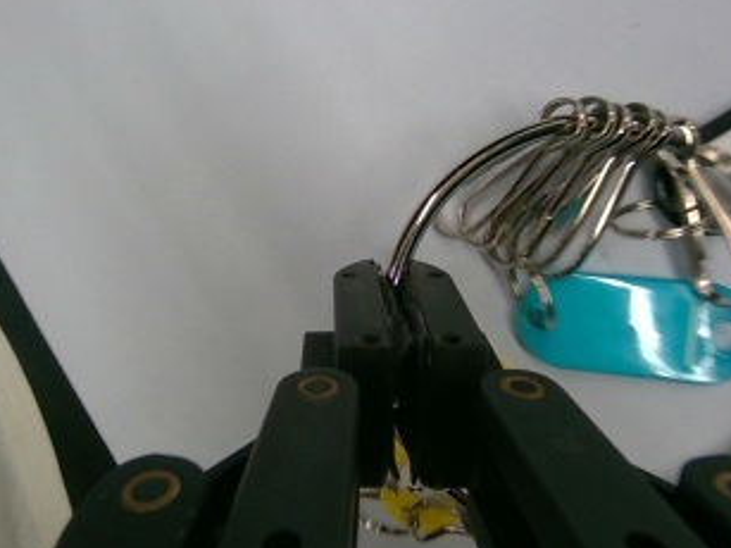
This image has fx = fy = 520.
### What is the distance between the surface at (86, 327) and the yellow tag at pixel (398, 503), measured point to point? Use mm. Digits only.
102

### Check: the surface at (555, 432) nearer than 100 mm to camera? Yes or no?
yes

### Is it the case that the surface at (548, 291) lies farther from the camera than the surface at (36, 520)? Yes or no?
no

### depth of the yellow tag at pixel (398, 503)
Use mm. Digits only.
121

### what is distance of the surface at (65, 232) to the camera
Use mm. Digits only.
149

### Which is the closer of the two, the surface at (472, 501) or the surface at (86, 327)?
surface at (472, 501)

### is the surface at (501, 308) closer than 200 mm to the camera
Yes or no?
yes

